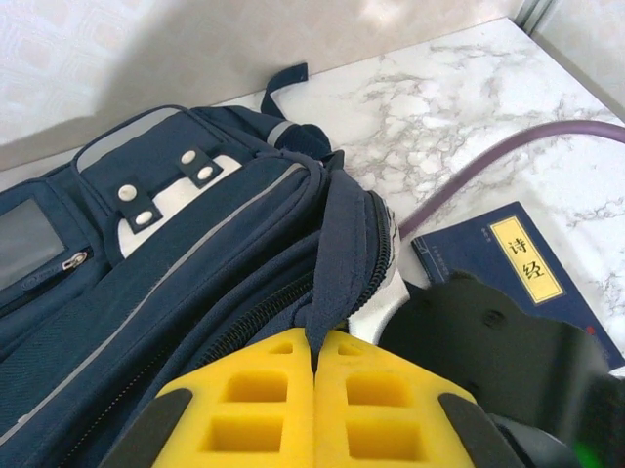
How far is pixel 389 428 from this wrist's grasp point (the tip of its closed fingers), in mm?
39

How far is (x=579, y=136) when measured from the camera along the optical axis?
1.687 ft

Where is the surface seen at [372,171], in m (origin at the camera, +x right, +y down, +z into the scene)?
(0.074, -0.074, 0.461)

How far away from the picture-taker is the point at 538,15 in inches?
24.20

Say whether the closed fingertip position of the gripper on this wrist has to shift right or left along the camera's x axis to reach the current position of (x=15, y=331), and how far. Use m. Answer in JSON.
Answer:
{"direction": "left", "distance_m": 0.229}

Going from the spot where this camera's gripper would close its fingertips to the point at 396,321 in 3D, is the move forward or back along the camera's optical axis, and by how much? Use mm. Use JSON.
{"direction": "forward", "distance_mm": 59}

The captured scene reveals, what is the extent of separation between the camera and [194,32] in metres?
0.39

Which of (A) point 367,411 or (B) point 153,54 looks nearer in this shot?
(A) point 367,411

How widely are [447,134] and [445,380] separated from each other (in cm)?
48.5

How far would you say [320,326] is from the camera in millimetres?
84

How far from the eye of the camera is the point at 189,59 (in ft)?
1.38

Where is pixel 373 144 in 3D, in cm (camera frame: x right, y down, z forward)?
(7.8, -11.0, 48.0)

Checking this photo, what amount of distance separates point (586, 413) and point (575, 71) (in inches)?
26.85

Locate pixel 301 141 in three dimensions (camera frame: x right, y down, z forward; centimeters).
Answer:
(-1.0, -8.9, 37.6)

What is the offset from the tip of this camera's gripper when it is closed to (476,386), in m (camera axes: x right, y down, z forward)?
(0.052, 0.020, 0.027)

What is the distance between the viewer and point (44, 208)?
1.129 feet

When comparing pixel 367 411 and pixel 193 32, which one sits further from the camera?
pixel 193 32

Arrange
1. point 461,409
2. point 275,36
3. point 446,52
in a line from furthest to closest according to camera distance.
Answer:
point 446,52, point 275,36, point 461,409

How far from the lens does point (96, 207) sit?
337mm

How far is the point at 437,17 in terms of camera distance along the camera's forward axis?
548 mm

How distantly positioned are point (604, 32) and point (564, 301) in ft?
1.46

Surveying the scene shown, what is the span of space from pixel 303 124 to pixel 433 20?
0.858ft

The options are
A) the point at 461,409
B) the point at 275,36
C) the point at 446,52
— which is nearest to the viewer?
the point at 461,409

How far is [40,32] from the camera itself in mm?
327

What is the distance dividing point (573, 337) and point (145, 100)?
46.0cm

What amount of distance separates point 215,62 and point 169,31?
6.7cm
